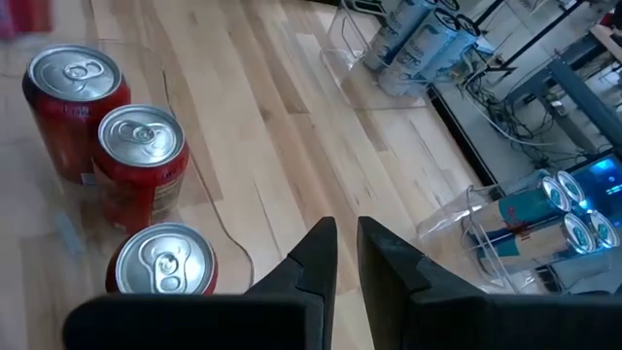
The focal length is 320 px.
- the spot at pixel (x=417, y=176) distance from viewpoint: 535 millimeters
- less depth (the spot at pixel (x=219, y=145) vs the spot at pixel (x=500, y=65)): the spot at pixel (x=219, y=145)
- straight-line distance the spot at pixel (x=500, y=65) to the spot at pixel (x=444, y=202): 3083 millimeters
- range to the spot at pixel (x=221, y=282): 317 millimeters
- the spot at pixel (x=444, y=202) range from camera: 533 millimeters
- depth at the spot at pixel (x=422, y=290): 60 millimeters
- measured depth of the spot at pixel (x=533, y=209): 432 millimeters
